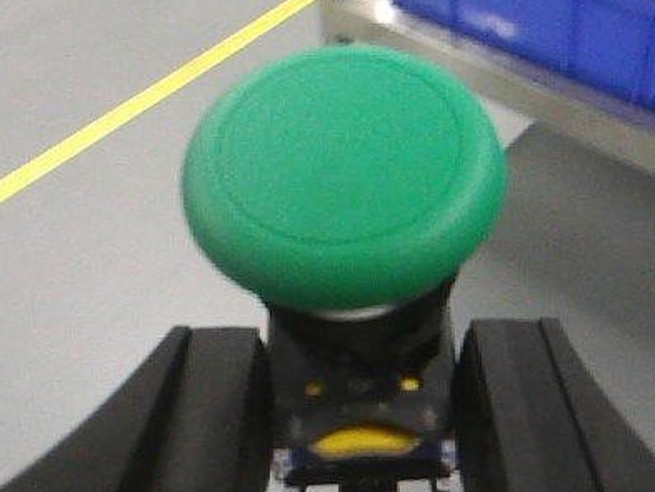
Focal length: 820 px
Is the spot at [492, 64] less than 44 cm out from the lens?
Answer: no
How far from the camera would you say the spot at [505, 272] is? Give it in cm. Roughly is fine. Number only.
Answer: 135
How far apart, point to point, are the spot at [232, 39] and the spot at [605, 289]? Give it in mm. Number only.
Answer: 1025
